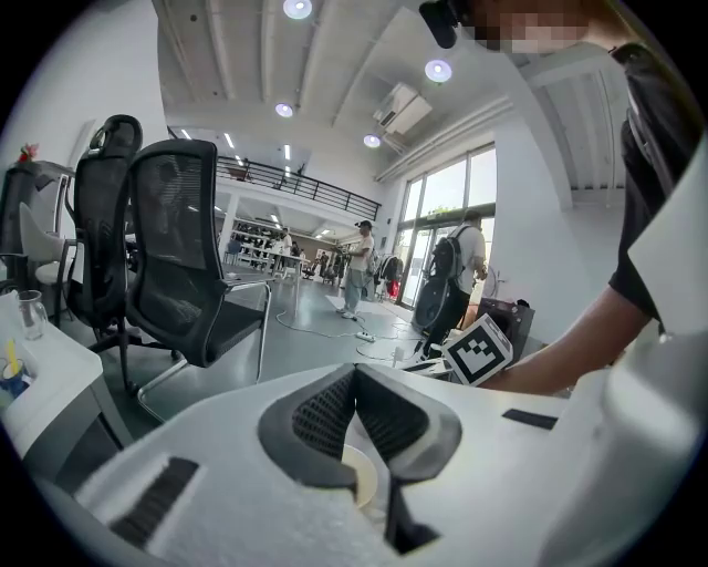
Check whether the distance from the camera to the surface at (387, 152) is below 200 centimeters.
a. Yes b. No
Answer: b.
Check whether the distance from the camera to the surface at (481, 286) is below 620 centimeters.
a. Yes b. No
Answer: a.
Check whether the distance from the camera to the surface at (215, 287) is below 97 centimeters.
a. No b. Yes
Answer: b.
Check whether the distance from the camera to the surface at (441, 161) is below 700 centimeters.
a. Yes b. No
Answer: a.
